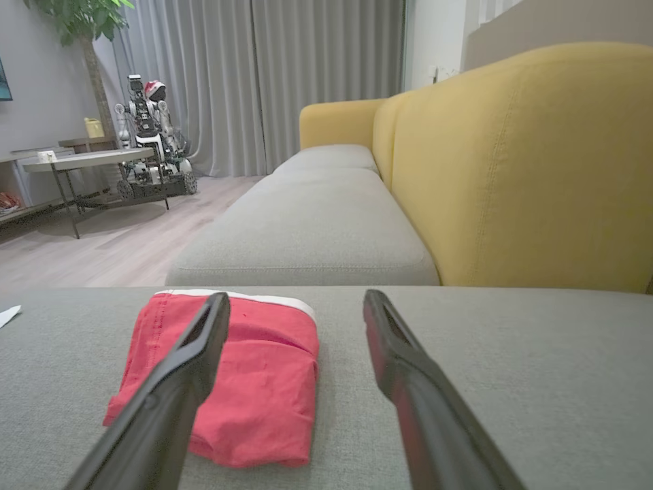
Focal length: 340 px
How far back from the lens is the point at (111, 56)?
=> Roughly 345.1 cm
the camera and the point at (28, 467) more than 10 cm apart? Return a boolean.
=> True
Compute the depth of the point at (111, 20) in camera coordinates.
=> Roughly 277.3 cm
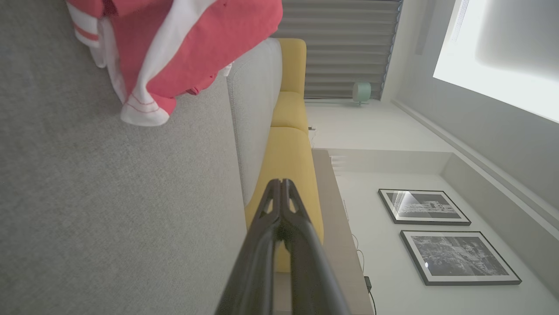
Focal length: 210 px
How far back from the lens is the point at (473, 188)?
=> Roughly 188.1 cm
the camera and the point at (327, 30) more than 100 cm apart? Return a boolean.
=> True
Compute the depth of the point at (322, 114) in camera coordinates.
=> Roughly 308.1 cm
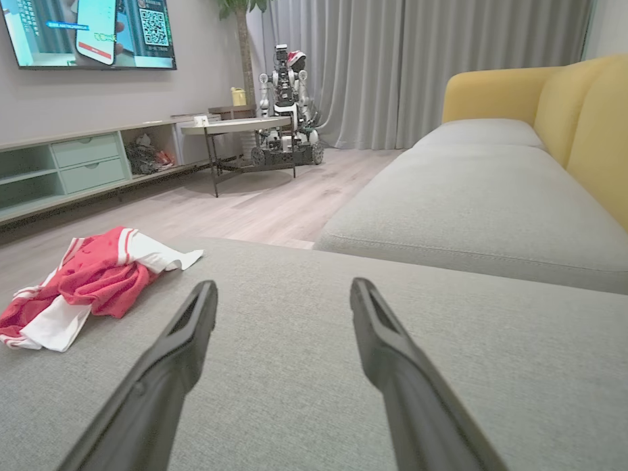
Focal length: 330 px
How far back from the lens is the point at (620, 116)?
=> Roughly 90.1 cm
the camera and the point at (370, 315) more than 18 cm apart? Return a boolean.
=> False
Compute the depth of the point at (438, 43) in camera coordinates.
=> Roughly 335.5 cm
